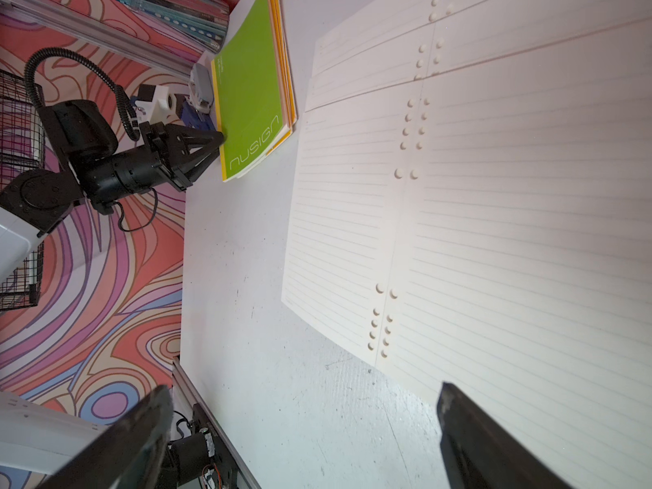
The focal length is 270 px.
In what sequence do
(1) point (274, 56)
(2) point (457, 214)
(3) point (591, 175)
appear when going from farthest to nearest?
(1) point (274, 56) → (2) point (457, 214) → (3) point (591, 175)

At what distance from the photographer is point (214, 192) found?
1.730 ft

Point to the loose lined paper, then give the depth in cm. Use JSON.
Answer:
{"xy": [521, 212], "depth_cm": 16.7}

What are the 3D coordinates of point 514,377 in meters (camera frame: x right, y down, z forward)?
(0.109, 0.073, 0.168)

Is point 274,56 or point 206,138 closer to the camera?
point 274,56

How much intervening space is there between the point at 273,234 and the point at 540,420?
11.82 inches

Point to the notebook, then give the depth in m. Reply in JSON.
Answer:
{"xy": [250, 114], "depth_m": 0.386}

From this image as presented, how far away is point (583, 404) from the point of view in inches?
5.81

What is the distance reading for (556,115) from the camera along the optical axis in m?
0.16

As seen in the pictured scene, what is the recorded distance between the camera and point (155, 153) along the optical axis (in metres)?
0.36

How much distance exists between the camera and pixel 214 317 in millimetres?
510

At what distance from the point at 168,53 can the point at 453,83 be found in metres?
0.76

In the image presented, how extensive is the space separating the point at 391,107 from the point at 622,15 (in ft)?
0.42

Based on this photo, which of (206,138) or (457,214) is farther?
(206,138)

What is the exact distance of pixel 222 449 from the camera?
17.87 inches

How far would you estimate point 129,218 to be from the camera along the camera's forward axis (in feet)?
2.12

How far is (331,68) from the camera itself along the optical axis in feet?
0.95

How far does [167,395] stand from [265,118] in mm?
339

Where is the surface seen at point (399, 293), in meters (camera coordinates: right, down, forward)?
(0.058, 0.037, 0.224)
